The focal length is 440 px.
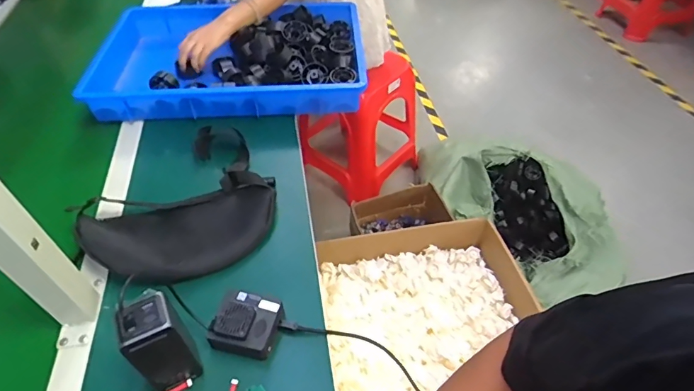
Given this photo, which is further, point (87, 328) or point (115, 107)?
point (115, 107)

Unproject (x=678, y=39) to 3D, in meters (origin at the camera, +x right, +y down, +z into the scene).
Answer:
(1.524, -0.719, 2.009)

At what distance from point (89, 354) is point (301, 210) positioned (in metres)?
0.341

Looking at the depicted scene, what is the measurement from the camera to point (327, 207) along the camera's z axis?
1674 millimetres

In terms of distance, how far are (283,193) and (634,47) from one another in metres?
2.111

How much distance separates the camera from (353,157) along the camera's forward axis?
5.052ft

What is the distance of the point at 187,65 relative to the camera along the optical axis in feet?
3.049

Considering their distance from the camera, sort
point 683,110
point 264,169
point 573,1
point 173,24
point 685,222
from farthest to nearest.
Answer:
point 573,1, point 683,110, point 685,222, point 173,24, point 264,169

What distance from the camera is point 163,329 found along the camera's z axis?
1.430 ft

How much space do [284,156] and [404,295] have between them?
0.512m

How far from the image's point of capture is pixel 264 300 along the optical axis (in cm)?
56.1

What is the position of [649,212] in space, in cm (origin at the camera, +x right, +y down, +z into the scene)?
(115.3, 6.4, 166.6)

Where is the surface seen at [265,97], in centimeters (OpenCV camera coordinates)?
(-15.7, -18.8, 83.7)

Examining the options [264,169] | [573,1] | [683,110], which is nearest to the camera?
[264,169]

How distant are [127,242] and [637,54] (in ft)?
7.561

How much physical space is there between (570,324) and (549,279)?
98.4 cm

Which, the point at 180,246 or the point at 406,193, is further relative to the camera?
the point at 406,193

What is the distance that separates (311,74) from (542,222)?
3.072 ft

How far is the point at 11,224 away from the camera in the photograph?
44.8 centimetres

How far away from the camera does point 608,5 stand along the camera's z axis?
2.301 m

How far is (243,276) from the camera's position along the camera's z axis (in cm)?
62.2

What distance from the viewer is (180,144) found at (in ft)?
2.665

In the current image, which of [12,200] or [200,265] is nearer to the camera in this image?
[12,200]
